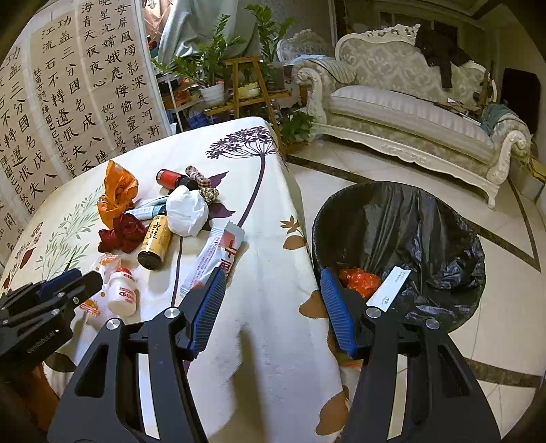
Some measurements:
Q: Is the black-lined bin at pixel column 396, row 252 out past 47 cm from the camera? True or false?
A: false
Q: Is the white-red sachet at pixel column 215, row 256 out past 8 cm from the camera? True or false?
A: true
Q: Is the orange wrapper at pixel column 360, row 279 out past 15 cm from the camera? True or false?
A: true
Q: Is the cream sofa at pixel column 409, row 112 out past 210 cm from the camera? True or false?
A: false
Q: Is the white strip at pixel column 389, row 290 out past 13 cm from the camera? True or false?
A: true
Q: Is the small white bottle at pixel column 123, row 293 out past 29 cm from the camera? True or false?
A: false
